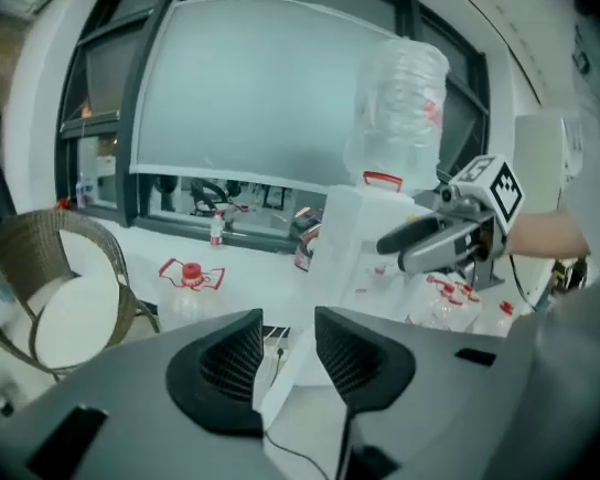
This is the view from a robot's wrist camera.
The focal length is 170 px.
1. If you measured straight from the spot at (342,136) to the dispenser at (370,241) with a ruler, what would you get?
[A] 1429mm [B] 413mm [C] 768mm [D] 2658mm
C
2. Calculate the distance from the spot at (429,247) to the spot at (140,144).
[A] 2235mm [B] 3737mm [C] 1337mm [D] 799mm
C
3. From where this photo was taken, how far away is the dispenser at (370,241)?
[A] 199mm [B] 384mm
B
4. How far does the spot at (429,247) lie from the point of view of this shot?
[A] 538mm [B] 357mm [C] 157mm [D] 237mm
C
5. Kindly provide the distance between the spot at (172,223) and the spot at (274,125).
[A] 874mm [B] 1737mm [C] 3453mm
A
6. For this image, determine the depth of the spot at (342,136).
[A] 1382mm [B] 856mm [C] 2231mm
B
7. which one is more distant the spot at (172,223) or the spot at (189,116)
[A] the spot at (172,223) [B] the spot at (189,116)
A
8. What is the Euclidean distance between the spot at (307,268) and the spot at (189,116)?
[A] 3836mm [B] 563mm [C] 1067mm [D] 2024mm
C
